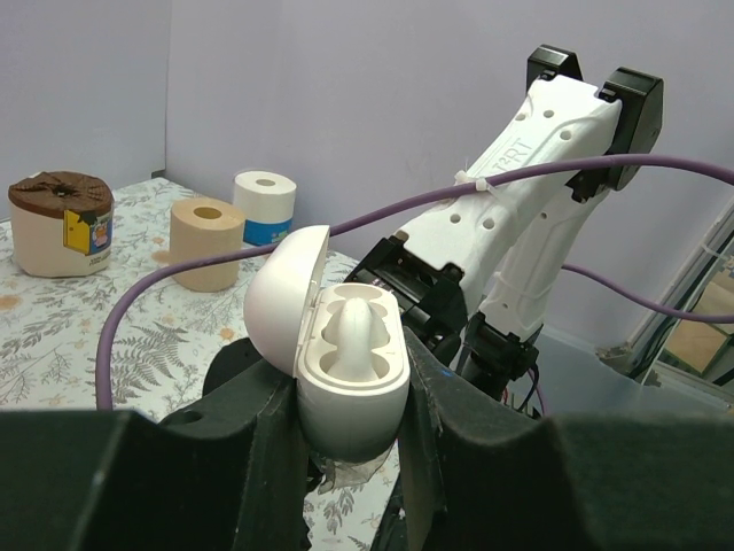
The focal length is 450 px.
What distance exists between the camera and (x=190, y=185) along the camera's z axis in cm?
101.9

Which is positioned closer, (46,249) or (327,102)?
(46,249)

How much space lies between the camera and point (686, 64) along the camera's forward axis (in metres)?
0.622

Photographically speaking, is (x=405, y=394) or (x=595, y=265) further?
(x=595, y=265)

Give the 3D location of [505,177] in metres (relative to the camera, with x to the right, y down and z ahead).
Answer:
(0.097, -0.067, 0.296)

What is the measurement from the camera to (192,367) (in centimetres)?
54.4

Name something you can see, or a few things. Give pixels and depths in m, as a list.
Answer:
- charging case (350, 362): 0.088 m

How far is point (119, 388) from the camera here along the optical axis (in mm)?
493

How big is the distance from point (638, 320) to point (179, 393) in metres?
0.755

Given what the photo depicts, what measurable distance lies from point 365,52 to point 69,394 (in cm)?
67.2

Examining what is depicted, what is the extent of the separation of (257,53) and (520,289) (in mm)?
673

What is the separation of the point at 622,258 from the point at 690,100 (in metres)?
0.254

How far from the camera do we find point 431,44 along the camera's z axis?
72.7cm

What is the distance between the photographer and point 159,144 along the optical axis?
3.227 feet

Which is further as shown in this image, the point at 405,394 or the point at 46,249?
the point at 46,249

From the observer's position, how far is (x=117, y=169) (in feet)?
2.959

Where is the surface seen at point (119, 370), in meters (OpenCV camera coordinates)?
(-0.274, 0.104, 0.513)

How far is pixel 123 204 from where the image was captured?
0.841m
